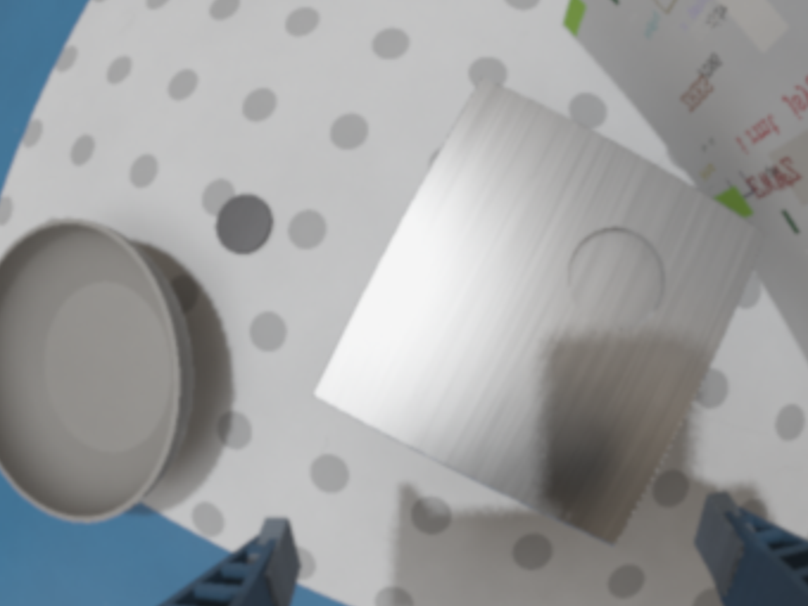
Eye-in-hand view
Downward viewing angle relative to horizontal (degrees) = 82
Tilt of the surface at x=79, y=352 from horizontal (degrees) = 0
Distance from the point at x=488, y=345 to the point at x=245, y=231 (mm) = 95
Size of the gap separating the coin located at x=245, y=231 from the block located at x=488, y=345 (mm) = 46
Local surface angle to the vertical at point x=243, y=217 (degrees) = 90
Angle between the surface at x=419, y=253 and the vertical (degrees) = 90
